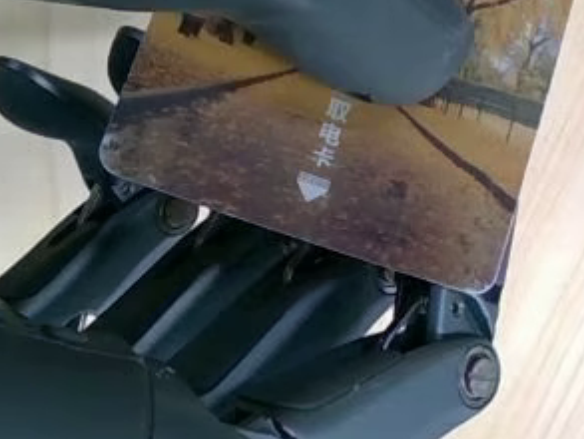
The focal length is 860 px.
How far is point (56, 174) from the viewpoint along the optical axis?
0.734ft

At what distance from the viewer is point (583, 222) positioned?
0.852 feet

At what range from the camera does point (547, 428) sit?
0.331 m

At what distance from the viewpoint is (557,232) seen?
261 millimetres

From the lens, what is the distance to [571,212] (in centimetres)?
25.6

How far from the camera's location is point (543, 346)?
0.972 feet

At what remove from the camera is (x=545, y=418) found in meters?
0.325
